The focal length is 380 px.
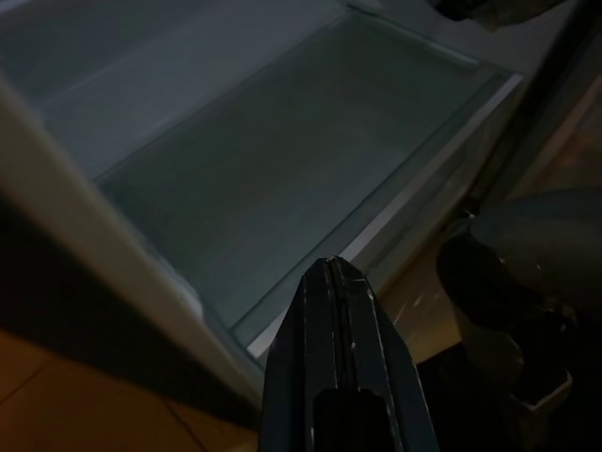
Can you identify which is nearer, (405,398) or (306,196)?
(405,398)

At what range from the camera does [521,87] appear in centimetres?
47.9

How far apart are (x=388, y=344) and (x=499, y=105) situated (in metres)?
0.474

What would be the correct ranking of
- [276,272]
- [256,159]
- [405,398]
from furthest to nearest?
[256,159]
[276,272]
[405,398]

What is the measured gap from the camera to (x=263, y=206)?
1.300 ft

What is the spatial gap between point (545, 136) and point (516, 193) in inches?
4.34

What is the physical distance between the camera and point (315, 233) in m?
0.377

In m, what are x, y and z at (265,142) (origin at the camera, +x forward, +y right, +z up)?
(0.441, -0.046, 0.095)

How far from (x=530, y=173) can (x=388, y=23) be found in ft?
0.956

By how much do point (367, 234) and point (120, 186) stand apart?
26.8cm

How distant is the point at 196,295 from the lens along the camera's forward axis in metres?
0.349

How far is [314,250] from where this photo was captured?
36.6cm

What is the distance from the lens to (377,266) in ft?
1.740

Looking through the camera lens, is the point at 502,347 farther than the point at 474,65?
No

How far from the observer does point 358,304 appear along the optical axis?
82 millimetres

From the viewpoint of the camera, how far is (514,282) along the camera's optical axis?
1.104 ft

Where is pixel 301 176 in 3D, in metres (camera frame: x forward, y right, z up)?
(0.415, -0.005, 0.053)

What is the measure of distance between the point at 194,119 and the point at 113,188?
125 millimetres

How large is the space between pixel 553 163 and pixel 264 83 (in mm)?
397

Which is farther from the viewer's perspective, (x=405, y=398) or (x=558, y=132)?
(x=558, y=132)

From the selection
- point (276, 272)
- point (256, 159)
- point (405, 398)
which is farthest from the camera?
point (256, 159)

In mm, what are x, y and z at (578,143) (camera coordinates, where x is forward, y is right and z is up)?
(470, 337, 101)

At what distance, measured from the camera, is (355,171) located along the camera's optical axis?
1.360ft
